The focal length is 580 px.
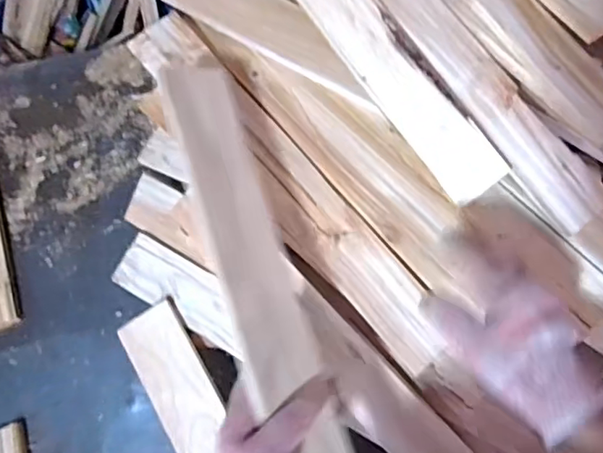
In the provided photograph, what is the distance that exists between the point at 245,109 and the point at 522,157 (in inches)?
12.02

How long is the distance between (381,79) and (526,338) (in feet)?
0.987

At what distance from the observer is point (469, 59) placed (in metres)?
0.582

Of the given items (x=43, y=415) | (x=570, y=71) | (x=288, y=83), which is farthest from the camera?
(x=43, y=415)

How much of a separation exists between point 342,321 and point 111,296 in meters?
0.352

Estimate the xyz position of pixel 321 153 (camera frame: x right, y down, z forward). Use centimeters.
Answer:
(2.4, -8.2, 63.6)

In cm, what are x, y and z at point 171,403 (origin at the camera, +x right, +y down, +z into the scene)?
(-14.4, 20.1, 69.6)

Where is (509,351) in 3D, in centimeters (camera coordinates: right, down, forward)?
(15.3, 9.1, 41.1)

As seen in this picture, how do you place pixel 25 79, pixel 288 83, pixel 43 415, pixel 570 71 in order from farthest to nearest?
pixel 25 79
pixel 43 415
pixel 288 83
pixel 570 71

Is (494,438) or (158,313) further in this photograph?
(158,313)

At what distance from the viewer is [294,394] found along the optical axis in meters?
0.493

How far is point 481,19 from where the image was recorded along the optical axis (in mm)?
598

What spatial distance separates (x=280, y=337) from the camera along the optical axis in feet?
1.669

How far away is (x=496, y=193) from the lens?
22.61 inches

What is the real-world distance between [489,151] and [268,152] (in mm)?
238

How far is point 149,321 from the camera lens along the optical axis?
71.8 centimetres

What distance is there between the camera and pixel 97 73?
3.211ft

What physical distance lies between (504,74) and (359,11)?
0.166 meters

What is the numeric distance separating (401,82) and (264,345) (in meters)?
0.289

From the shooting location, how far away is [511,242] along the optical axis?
22.33 inches

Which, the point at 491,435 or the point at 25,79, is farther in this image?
the point at 25,79

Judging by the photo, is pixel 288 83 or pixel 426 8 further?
pixel 288 83

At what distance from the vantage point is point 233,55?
673mm
